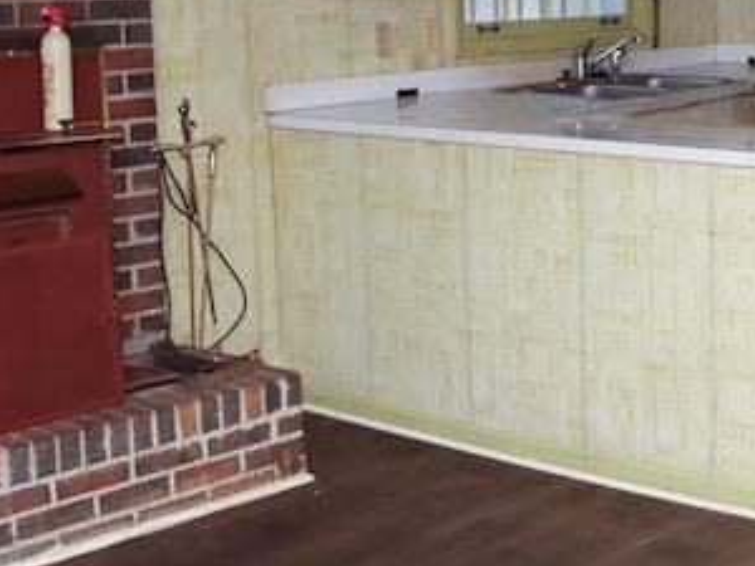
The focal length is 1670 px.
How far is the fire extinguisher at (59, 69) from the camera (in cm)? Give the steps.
Endpoints: (53, 5), (59, 133)
True size ≈ 31.9 cm
Size in the image = √((59 − 53)² + (133 − 5)²) = 128 px
Depth = focal length × true size / size in the image = 1670 × 31.9 / 128 = 416.2 cm
